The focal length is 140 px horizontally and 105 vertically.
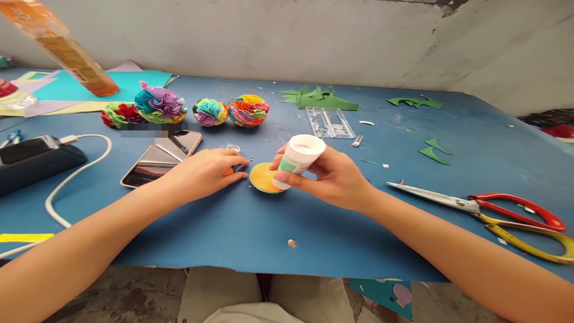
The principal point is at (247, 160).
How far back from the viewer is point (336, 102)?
36.5 cm

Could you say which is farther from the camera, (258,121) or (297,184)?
(258,121)

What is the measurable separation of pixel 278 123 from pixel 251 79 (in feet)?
0.909

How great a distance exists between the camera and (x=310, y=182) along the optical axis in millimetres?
142

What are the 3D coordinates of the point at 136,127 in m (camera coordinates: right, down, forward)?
(-0.239, -0.093, 0.304)

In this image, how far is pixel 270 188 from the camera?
0.686 ft

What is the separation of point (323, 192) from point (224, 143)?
0.214 meters

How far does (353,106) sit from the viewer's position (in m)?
0.367

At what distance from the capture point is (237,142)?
29.3cm

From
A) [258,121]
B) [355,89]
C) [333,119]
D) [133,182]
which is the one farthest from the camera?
[355,89]

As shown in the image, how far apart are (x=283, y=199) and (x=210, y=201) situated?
0.113m

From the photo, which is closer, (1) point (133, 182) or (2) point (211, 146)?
(1) point (133, 182)

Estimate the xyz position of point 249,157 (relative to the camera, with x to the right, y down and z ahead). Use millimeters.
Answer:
(2, -7, 265)

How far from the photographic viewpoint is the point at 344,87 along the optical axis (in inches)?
18.21

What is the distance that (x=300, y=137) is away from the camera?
0.409 feet

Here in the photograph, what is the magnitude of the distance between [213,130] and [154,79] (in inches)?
12.56

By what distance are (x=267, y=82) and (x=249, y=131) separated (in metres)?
0.287

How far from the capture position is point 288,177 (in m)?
0.146

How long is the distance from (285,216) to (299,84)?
50.0 cm

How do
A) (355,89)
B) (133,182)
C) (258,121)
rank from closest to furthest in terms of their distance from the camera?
(133,182)
(258,121)
(355,89)

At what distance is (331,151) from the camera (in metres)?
0.137

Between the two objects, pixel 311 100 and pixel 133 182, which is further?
pixel 311 100

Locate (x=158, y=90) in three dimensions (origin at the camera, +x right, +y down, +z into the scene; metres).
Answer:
(-0.158, -0.163, 0.251)
